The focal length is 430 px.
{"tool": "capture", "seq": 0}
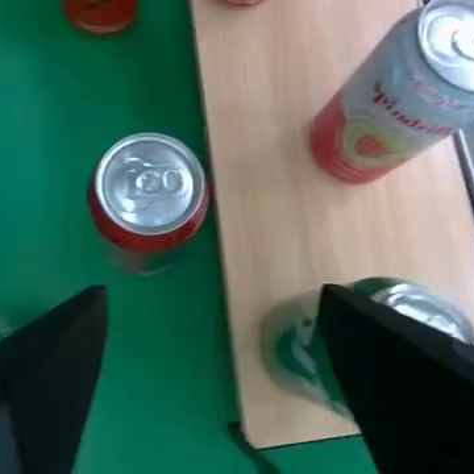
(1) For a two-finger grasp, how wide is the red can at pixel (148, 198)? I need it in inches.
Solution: About 2.5 inches.
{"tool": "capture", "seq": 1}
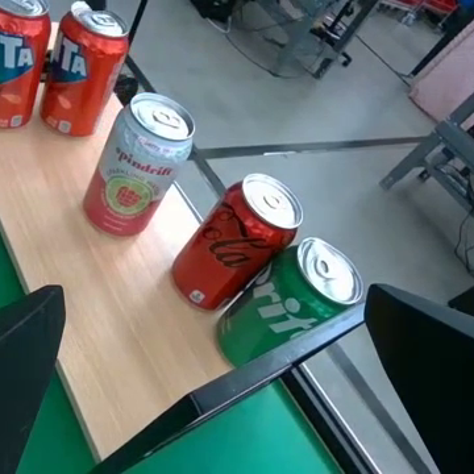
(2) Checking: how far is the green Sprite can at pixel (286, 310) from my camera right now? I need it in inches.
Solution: About 11.9 inches.
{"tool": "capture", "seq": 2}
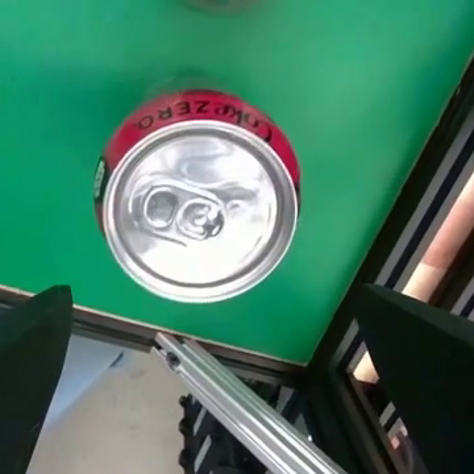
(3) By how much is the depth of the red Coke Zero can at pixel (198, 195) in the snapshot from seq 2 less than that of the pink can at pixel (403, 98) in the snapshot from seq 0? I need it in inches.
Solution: 3.7 inches.
